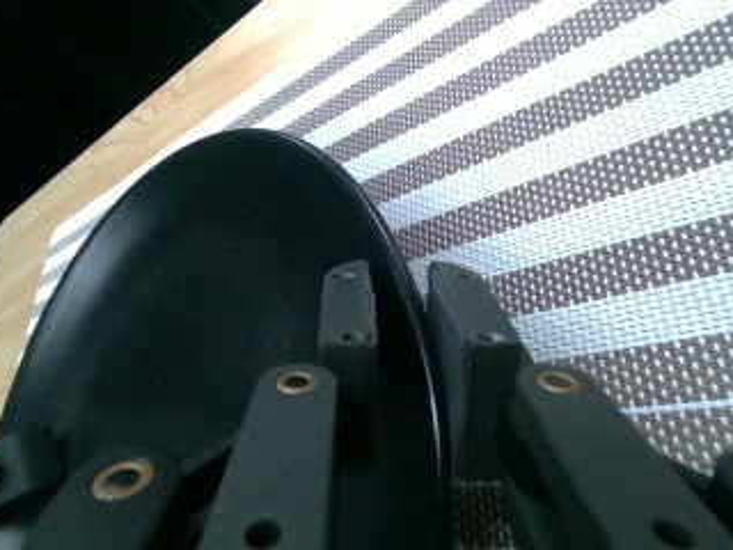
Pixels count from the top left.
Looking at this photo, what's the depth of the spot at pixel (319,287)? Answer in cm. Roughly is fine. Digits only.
13
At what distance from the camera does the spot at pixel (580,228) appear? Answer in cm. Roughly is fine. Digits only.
12
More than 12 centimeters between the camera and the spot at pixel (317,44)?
yes
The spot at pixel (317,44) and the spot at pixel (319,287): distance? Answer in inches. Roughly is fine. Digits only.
5
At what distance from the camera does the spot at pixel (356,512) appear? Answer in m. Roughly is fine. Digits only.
0.09
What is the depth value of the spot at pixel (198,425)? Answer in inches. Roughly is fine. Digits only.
6
